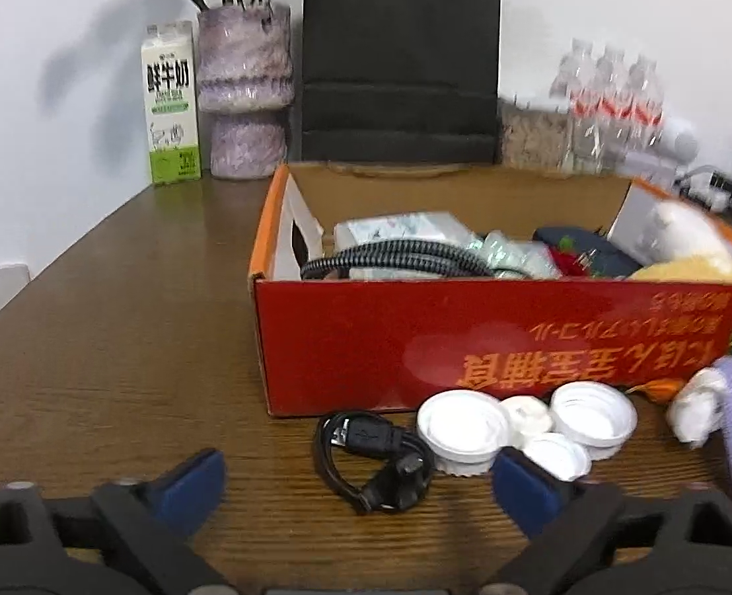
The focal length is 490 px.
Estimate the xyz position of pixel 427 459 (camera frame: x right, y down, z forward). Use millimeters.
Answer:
(24, 64, 188)

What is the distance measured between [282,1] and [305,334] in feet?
2.04

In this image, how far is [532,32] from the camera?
2.134ft

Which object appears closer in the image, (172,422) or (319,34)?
(172,422)

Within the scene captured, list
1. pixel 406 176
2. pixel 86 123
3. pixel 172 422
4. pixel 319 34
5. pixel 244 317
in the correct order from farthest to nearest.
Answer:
1. pixel 86 123
2. pixel 319 34
3. pixel 406 176
4. pixel 244 317
5. pixel 172 422

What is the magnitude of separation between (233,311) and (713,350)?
0.30 meters

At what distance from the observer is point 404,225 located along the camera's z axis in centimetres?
33.2

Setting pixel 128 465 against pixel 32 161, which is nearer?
pixel 128 465

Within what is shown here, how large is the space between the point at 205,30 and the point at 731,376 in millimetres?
651

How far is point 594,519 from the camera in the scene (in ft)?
0.26

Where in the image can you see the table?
[113, 338]

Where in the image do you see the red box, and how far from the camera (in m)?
(429, 346), 0.209 m

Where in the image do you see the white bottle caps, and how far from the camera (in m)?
(462, 430), 0.198 m

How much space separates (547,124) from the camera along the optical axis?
0.61 metres

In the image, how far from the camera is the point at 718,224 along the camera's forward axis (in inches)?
12.02

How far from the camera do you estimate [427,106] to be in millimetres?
602

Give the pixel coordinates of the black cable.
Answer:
(372, 459)

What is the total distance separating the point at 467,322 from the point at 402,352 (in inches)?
1.20

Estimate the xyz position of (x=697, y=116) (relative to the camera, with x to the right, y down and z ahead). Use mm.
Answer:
(588, -333, 694)

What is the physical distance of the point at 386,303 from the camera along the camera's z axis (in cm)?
19.7

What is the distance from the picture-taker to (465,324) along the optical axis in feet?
0.67
